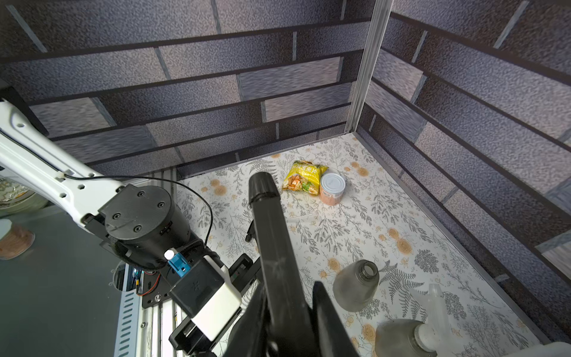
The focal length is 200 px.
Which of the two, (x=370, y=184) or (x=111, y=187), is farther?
(x=370, y=184)

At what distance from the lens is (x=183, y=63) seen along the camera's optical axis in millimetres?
510

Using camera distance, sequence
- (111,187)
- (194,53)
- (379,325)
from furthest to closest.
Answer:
(194,53)
(379,325)
(111,187)

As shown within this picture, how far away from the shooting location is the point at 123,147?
0.595 metres

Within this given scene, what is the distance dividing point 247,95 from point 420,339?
0.663 metres

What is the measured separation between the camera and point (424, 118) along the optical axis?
23.09 inches

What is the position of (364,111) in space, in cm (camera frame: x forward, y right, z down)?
(81.4, 31.1, -26.0)

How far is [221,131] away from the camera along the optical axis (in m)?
0.683

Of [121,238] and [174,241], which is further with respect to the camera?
[174,241]

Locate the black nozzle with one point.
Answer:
(266, 201)

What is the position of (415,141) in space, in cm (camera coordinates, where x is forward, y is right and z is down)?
(63.4, 40.3, -11.4)

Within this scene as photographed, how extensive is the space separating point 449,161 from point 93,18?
2.922 feet

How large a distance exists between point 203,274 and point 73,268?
606 mm

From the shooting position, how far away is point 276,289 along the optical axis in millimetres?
72

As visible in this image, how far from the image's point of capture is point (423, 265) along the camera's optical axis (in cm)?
51.7

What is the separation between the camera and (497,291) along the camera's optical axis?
0.485 metres

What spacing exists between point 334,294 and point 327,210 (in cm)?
22.3

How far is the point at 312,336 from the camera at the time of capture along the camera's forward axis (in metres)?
0.066
